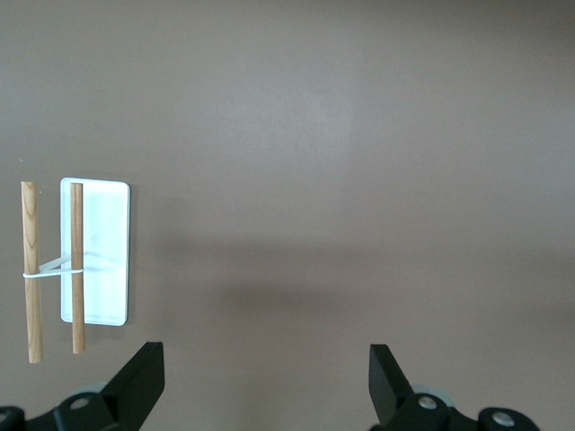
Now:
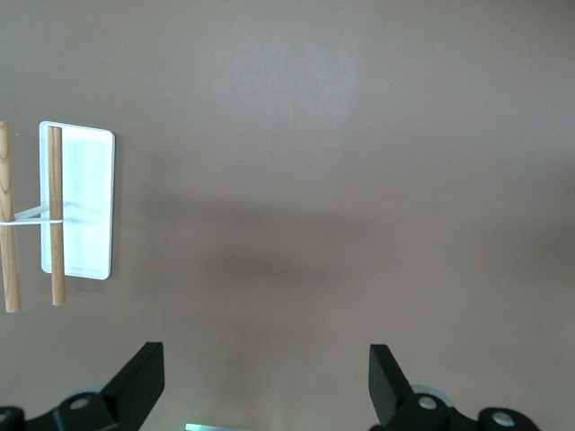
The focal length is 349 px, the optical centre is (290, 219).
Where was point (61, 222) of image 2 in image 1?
[82, 271]
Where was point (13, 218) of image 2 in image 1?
[37, 270]
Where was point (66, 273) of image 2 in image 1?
[86, 321]
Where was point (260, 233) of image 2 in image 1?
[271, 271]
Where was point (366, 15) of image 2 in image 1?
[356, 63]
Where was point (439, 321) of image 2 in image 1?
[456, 349]
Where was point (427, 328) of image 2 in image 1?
[444, 357]
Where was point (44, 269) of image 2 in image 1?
[64, 319]
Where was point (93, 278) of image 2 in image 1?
[111, 325]
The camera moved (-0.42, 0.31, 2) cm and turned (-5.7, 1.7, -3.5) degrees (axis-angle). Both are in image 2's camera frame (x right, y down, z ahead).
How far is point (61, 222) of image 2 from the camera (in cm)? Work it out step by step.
Match in image 1: (82, 271)
Lens distortion: small
With the camera's turn undone = (82, 271) rotated by (5.7, -1.7, 3.5) degrees = (68, 223)
Shift in x = 68 - 61 = 7 px, too small to triangulate
Depth by eye ~ 45.1 cm
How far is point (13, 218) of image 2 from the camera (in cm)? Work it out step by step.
Match in image 1: (37, 270)
Lens distortion: small
With the camera's turn undone = (37, 270) rotated by (5.7, -1.7, 3.5) degrees = (21, 220)
Shift in x = 21 - 13 = 8 px, too small to triangulate
Depth by eye ~ 41.3 cm
